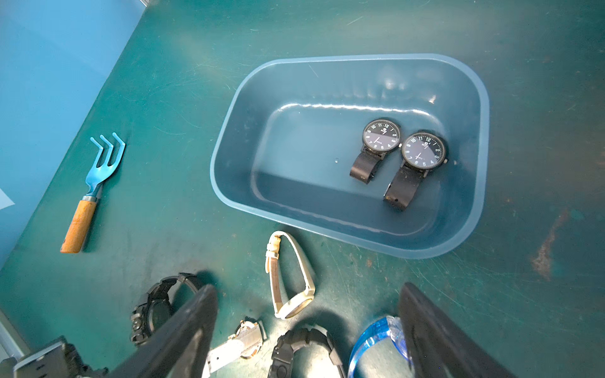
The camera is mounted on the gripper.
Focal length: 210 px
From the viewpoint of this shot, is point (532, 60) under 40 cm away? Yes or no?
yes

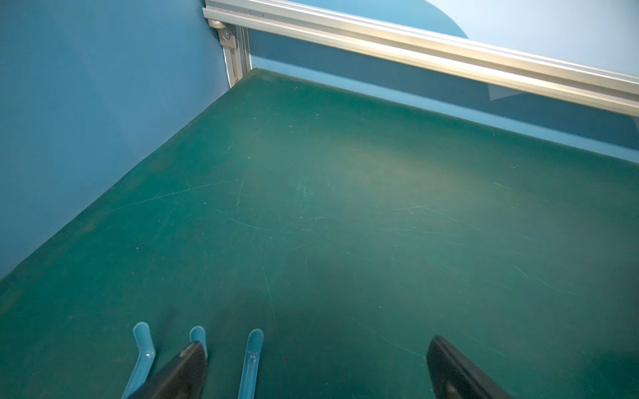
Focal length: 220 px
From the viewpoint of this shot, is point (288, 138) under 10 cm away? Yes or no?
no

